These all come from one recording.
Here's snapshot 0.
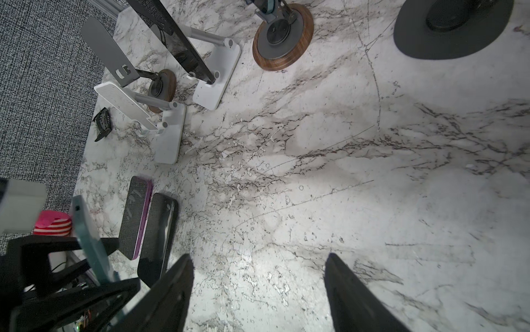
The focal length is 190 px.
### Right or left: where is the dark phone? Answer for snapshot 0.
left

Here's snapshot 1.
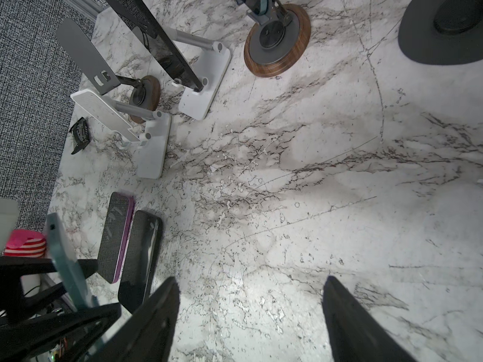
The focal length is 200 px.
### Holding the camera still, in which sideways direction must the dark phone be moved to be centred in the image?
right

